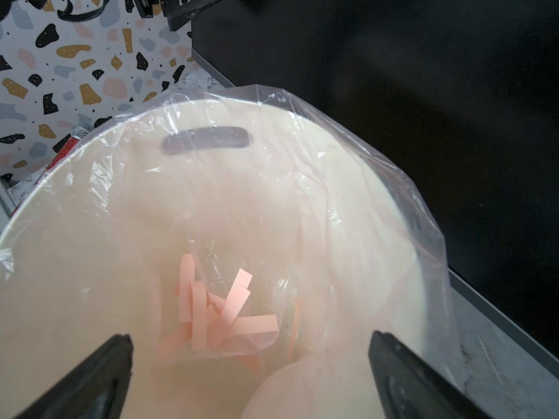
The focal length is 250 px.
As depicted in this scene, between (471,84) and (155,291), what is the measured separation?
12.63 inches

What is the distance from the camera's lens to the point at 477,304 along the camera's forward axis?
0.870 ft

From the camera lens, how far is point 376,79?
0.23 metres

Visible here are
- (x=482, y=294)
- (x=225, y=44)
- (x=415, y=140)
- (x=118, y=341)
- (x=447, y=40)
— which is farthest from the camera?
(x=225, y=44)

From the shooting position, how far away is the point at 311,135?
20.8 centimetres

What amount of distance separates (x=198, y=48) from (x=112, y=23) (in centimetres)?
31.9

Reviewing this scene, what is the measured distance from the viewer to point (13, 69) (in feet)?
1.40

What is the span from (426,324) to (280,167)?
165mm

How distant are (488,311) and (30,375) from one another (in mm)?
365

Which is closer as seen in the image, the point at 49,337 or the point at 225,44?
the point at 49,337

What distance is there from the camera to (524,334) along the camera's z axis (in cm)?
24.6

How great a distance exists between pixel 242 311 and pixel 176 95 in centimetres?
25.4

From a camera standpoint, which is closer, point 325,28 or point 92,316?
point 92,316

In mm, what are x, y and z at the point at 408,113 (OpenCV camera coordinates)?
(107, -76, 225)

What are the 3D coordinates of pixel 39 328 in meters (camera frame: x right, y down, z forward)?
(-0.159, 0.074, 0.154)

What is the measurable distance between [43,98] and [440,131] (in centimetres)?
71.3

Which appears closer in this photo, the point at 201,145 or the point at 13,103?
the point at 201,145

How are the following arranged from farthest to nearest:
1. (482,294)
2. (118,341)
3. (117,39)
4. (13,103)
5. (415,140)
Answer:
1. (117,39)
2. (13,103)
3. (482,294)
4. (415,140)
5. (118,341)

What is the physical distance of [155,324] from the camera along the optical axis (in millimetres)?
257

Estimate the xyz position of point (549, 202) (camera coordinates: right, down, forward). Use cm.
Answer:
(18.1, -0.5, 19.1)

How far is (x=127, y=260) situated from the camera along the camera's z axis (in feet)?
0.75

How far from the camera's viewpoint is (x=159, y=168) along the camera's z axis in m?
0.24

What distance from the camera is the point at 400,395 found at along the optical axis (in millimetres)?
87
